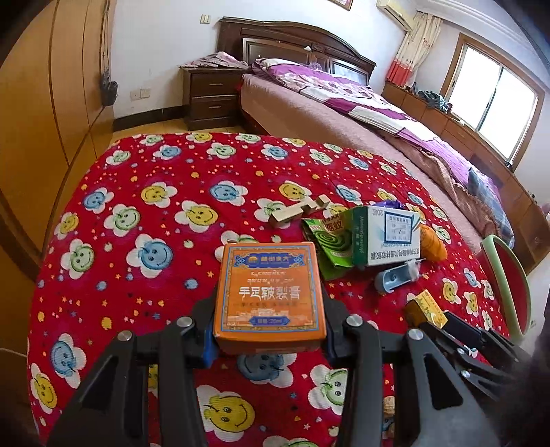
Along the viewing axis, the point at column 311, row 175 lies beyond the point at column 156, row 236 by 0.104 m.
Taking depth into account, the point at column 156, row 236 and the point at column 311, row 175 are 0.193 m apart.
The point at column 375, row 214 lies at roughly 0.158 m from the camera.
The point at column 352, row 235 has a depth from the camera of 0.170 m.
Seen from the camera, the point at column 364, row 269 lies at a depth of 0.176 m.
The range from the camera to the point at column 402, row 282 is 0.164 m.
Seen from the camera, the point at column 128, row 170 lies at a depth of 0.206 m.
